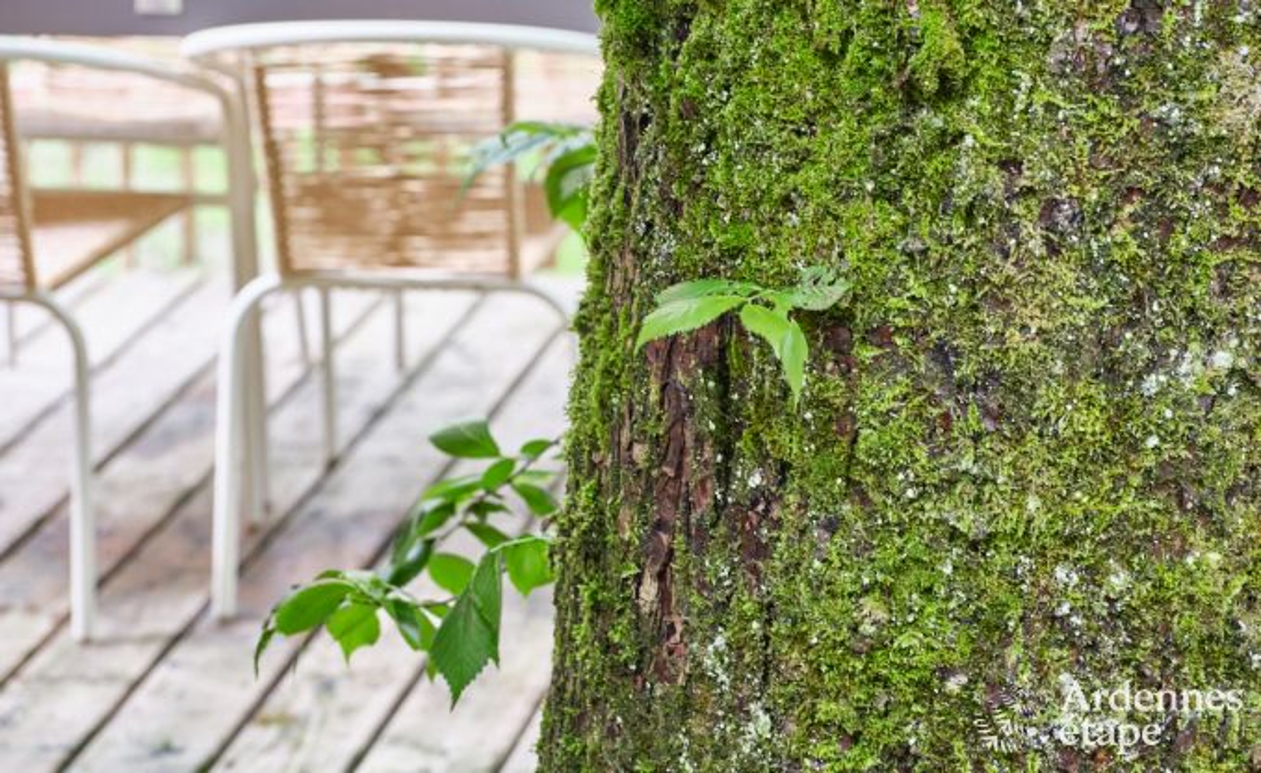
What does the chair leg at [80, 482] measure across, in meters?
Around 0.023 meters across.
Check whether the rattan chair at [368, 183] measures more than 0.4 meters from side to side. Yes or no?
Yes
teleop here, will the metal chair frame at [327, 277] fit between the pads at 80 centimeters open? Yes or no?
Yes
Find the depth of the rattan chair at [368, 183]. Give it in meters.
Somewhere near 3.470 meters.
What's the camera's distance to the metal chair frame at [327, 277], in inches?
Close to 139.3 inches.
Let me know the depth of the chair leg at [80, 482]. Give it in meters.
It's 3.570 meters away.
